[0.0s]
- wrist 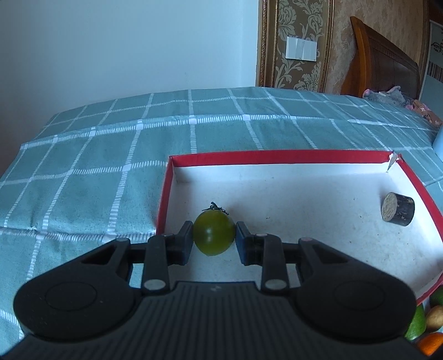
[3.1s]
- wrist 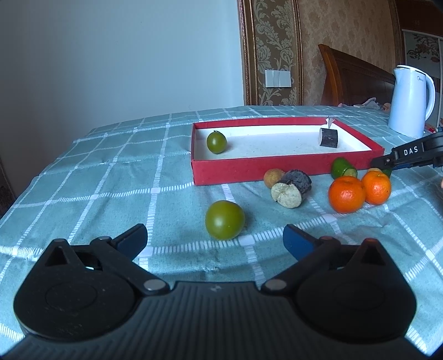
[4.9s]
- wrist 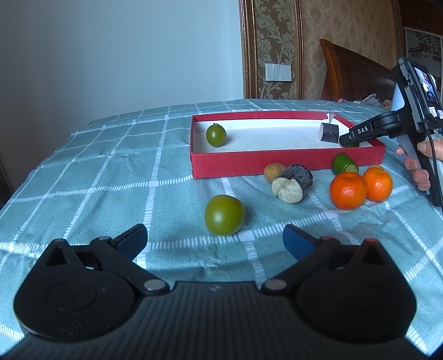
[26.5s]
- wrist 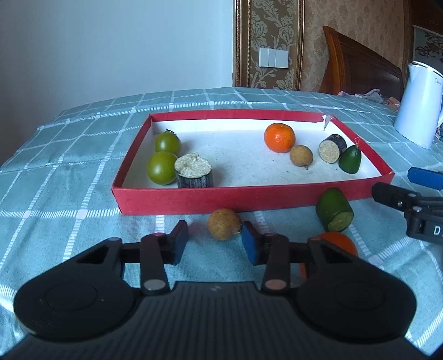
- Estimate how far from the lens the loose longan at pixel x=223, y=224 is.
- roughly 152 mm
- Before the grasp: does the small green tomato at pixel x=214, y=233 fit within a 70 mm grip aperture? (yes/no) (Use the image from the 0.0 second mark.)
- yes
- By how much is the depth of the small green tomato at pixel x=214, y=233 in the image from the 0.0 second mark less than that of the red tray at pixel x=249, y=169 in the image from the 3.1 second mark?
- 111 mm
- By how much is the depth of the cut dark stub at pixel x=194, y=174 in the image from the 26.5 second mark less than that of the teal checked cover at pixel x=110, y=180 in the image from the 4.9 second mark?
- 80 mm
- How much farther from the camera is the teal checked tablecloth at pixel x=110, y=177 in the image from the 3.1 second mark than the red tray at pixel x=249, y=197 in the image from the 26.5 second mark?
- 121 mm
